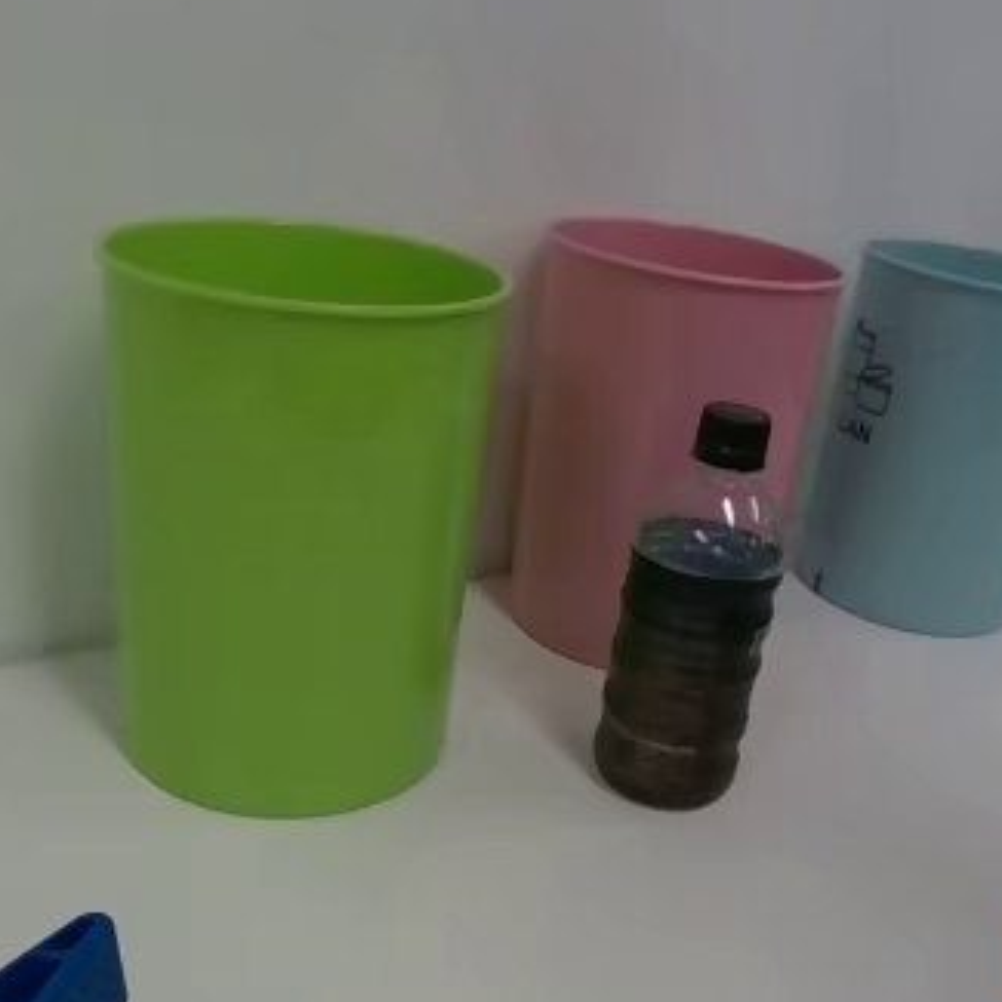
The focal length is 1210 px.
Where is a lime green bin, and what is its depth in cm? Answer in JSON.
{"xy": [294, 513], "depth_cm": 43.2}
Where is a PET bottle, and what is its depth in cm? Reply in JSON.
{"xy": [689, 621], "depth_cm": 48.3}
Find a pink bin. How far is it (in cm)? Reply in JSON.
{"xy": [648, 430], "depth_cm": 57.3}
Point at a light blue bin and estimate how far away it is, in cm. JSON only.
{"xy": [951, 430], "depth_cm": 67.5}
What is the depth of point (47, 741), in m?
0.51
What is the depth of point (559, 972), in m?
0.43
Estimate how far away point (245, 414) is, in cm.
41.6
